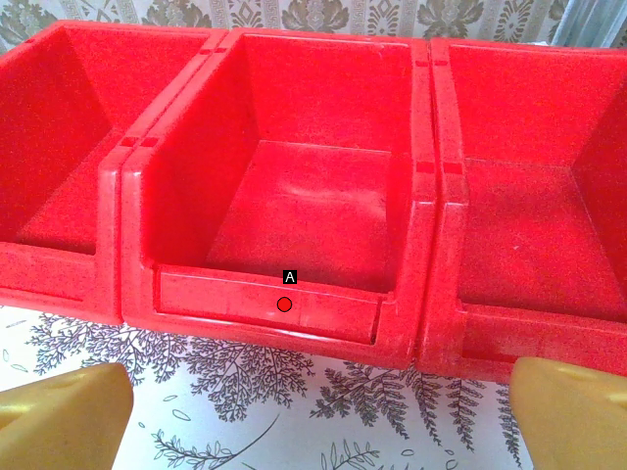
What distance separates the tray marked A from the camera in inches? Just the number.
5.8
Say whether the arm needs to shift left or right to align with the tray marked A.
left
